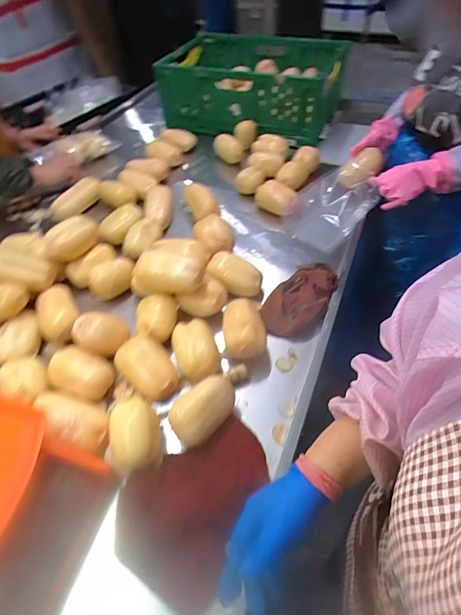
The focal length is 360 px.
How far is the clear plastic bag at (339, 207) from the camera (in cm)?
97.9
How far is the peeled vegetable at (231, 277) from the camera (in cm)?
81.2
